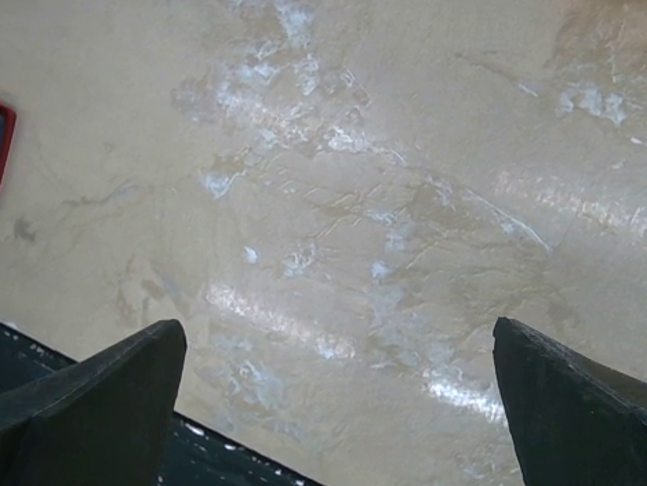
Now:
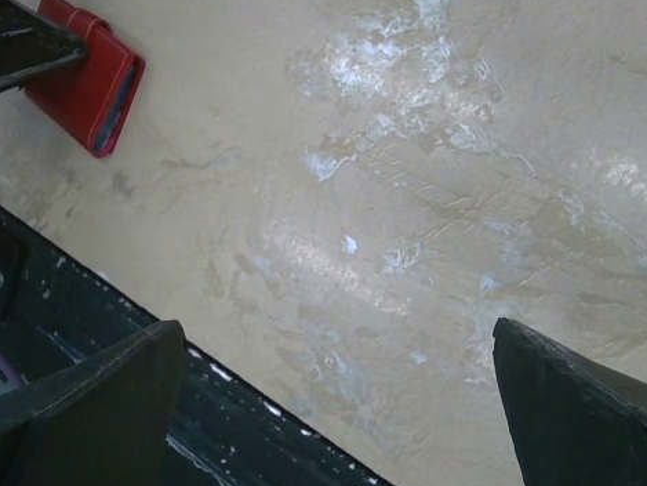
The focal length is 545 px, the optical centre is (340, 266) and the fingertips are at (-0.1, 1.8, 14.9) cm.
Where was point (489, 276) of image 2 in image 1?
[379, 264]
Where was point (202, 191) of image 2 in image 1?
[104, 225]
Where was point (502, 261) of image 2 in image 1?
[389, 248]
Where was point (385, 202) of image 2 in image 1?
[278, 209]
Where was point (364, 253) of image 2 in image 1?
[265, 261]
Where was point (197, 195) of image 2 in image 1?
[100, 230]
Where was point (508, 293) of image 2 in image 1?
[399, 277]
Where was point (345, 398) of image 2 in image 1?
[264, 405]
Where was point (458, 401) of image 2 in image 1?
[369, 387]
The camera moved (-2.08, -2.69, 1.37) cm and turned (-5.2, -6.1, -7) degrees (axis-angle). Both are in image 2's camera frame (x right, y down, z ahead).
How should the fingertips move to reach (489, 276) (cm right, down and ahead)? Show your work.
Same point in image 1: (379, 264)
Lens distortion: small
Without the rotation = (379, 264) rotated by (5.2, 6.1, 7) degrees = (441, 223)
Disparity in y = 223 - 276 = -53 px
Pixels from centre = 223 - 266 = -43 px
Depth = (focal length * move down - pixels from centre * move ahead) / disparity = (545 * (-2.69) - (-43) * 1.37) / (-53) = (-1466.05 - (-58.91)) / (-53) = -1407.14 / (-53) = 26.5 cm
Right of the camera = (x - centre x) * depth / focal length = (489 - 340) * 26.5 / 545 = 7.2 cm
Down from the camera = (y - centre y) * depth / focal length = (276 - 266) * 26.5 / 545 = 0.5 cm
Offset = (right, down, depth) - fingertips = (7.2, 0.5, 26.5) - (-0.1, 1.8, 14.9) = (7.3, -1.3, 11.6) cm
Between the fingers? no
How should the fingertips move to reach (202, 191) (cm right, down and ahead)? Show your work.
Same point in image 1: (104, 225)
Lens distortion: small
Without the rotation = (104, 225) rotated by (5.2, 6.1, 7) degrees = (177, 153)
Disparity in y = 153 - 191 = -38 px
Pixels from centre = 153 - 266 = -113 px
Depth = (focal length * move down - pixels from centre * move ahead) / disparity = (545 * (-2.69) - (-113) * 1.37) / (-38) = (-1466.05 - (-154.81)) / (-38) = -1311.24 / (-38) = 34.5 cm
Right of the camera = (x - centre x) * depth / focal length = (202 - 340) * 34.5 / 545 = -8.7 cm
Down from the camera = (y - centre y) * depth / focal length = (191 - 266) * 34.5 / 545 = -4.7 cm
Offset = (right, down, depth) - fingertips = (-8.7, -4.7, 34.5) - (-0.1, 1.8, 14.9) = (-8.6, -6.5, 19.6) cm
Between the fingers? no
